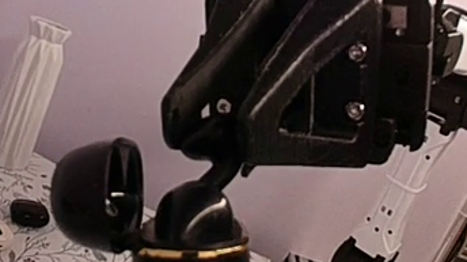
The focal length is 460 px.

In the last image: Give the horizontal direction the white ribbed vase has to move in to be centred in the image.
right
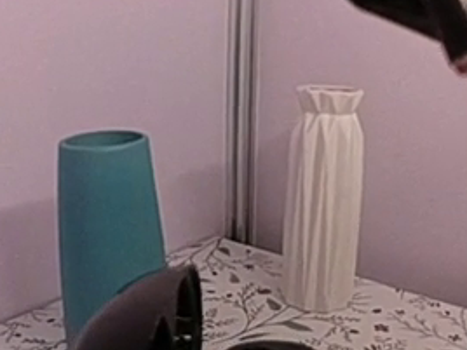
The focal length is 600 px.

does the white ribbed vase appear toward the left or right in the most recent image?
right
